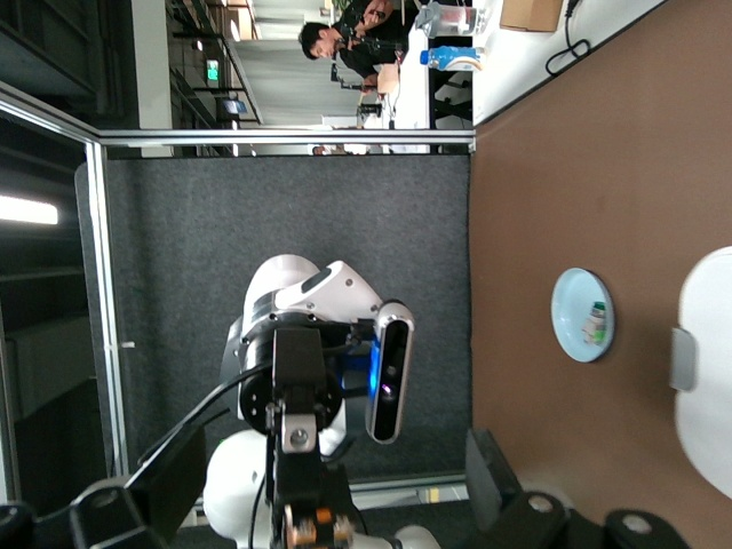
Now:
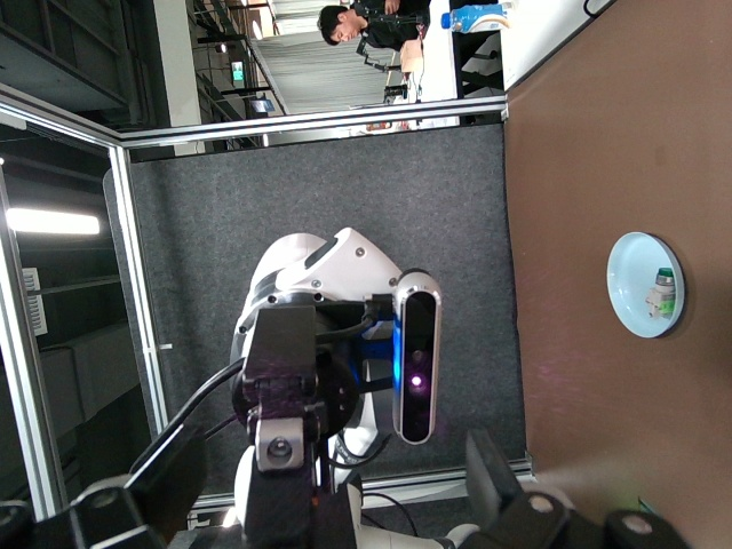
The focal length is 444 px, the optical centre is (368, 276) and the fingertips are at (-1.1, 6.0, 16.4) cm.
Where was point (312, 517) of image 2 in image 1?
[323, 485]
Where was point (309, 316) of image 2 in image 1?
[316, 337]
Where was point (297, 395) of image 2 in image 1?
[312, 398]
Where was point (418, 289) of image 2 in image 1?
[396, 318]
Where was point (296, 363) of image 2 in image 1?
[312, 374]
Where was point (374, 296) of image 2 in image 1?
[359, 320]
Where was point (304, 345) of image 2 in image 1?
[316, 361]
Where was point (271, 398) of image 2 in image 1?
[293, 399]
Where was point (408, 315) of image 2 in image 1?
[387, 338]
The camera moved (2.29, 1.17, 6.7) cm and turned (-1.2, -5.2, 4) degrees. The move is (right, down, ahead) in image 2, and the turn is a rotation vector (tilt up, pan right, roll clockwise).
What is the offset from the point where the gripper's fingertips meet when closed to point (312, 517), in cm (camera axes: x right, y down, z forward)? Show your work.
In image 1: (323, 485)
Lens distortion: small
With the camera's turn undone = (323, 485) rotated by (1.2, 5.2, -4) degrees = (378, 474)
Parallax in x = 378 - 312 = 66 px
Pixels from centre = 378 - 368 = 10 px
Depth = (focal length * move right - pixels from centre * move ahead) / parallax = (444 * 2.29 - 10 * 6.7) / 66 = (1016.76 - 67) / 66 = 949.76 / 66 = 14.4 cm
Right of the camera = (x - centre x) * depth / focal length = (312 - 368) * 14.4 / 444 = -1.8 cm
Down from the camera = (y - centre y) * depth / focal length = (517 - 276) * 14.4 / 444 = 7.8 cm
From the fingertips = (right, down, depth) - fingertips = (-1.8, 7.8, 14.4) - (-1.1, 6.0, 16.4) = (-0.7, 1.8, -2.0) cm
Would the fingertips close on that exact spot? maybe
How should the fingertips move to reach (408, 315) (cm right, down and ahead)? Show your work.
In image 1: (387, 338)
Lens distortion: small
With the camera's turn undone = (387, 338) rotated by (1.2, 5.2, -4) degrees = (432, 326)
Parallax in x = 432 - 408 = 24 px
Pixels from centre = 432 - 368 = 64 px
Depth = (focal length * move right - pixels from centre * move ahead) / parallax = (444 * 2.29 - 64 * 6.7) / 24 = (1016.76 - 428.8) / 24 = 587.96 / 24 = 24.5 cm
Right of the camera = (x - centre x) * depth / focal length = (408 - 368) * 24.5 / 444 = 2.2 cm
Down from the camera = (y - centre y) * depth / focal length = (315 - 276) * 24.5 / 444 = 2.2 cm
From the fingertips = (right, down, depth) - fingertips = (2.2, 2.2, 24.5) - (-1.1, 6.0, 16.4) = (3.3, -3.8, 8.1) cm
Would the fingertips close on that exact spot? no
